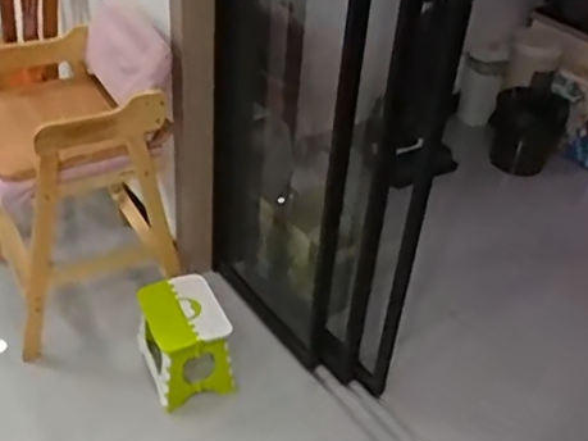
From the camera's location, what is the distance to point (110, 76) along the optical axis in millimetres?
1803

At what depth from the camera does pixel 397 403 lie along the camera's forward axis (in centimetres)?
184.3

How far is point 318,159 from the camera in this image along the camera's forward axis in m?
2.439

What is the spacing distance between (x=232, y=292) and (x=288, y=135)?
0.481 m

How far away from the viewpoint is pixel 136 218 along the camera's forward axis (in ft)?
6.980

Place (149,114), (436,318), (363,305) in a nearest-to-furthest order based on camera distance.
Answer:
(149,114) → (363,305) → (436,318)

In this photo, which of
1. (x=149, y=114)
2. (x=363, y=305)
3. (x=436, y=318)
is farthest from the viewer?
(x=436, y=318)

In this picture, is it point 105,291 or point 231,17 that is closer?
point 231,17

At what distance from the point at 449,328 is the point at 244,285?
59.2cm

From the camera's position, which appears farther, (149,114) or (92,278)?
(92,278)

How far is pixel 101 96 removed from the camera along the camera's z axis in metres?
1.890

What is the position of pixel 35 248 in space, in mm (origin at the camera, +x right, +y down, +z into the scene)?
(-613, 65, 1700)

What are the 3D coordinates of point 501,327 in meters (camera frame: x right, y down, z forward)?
(0.601, 0.310, 2.112)

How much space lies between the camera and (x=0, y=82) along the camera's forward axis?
1.866 m

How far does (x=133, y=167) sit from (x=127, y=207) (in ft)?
1.605

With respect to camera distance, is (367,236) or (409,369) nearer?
(367,236)

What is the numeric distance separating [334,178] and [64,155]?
23.40 inches

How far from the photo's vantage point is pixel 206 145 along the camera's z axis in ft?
6.393

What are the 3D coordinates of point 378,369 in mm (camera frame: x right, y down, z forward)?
(216, 382, 1859)

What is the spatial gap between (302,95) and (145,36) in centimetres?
48.0

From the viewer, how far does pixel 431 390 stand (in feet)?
6.406

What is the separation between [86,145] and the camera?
1.592m

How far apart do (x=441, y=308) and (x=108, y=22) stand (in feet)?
3.838
